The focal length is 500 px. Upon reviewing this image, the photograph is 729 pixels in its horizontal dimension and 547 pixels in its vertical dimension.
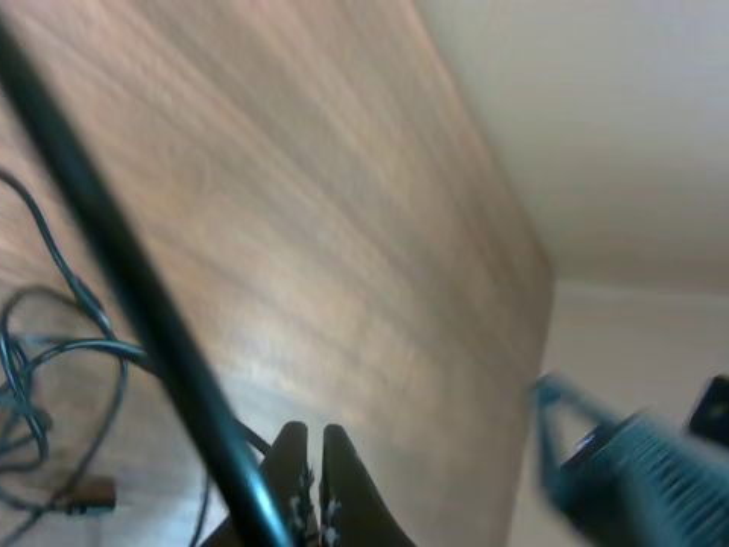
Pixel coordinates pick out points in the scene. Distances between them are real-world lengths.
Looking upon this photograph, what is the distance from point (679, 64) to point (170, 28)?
44.7cm

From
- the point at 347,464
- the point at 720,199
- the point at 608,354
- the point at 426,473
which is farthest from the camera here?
the point at 608,354

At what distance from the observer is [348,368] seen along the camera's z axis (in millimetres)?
419

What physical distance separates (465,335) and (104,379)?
1.494ft

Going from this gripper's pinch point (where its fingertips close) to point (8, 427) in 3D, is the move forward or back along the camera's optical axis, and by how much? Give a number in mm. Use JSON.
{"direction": "forward", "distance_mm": 111}

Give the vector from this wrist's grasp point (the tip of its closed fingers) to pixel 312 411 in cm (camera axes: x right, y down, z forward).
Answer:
(-3.2, 7.3, 28.8)

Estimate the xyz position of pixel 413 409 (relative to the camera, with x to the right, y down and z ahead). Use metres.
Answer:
(0.050, 0.142, 0.521)

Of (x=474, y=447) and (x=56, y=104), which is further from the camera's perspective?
(x=474, y=447)

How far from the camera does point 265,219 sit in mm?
330

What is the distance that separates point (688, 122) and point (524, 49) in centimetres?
18.9

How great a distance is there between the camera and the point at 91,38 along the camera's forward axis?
0.23 meters

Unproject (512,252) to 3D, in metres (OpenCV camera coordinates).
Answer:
(0.213, -0.030, 0.739)

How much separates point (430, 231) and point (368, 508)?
18.69 inches

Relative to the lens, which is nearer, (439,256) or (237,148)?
(237,148)

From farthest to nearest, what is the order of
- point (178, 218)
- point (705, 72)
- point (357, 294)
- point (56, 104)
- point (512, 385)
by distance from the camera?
point (512, 385) → point (705, 72) → point (357, 294) → point (178, 218) → point (56, 104)

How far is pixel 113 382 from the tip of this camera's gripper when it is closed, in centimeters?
19.5

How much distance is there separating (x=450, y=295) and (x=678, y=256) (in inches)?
16.24

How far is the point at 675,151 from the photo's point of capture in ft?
1.88

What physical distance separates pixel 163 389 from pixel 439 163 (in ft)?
1.23

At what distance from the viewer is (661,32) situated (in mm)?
448

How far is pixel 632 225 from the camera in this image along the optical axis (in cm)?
72.6

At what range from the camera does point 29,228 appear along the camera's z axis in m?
0.21

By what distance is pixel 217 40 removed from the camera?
28.9cm

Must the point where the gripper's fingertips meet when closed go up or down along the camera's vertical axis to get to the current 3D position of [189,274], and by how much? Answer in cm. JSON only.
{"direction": "up", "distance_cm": 3.4}

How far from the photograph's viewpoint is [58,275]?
0.724 feet

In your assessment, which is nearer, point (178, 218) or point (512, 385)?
point (178, 218)

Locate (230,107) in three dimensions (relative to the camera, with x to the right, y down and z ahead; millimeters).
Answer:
(-84, -104, 300)
